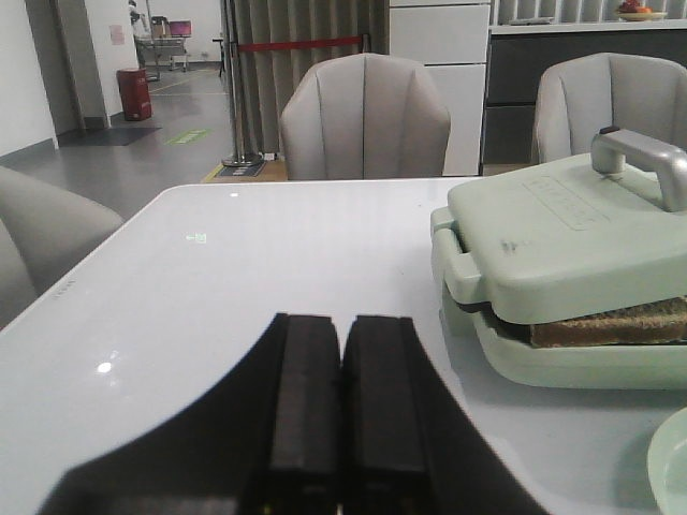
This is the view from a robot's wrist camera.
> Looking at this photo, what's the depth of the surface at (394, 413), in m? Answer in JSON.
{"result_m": 0.081}
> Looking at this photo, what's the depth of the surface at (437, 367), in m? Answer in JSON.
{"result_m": 0.424}
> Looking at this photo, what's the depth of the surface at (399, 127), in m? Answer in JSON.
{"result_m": 1.514}
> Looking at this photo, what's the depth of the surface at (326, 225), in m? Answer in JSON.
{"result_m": 0.728}
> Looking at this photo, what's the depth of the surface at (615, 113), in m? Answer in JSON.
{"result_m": 1.300}
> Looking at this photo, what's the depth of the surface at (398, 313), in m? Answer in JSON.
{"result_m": 0.506}
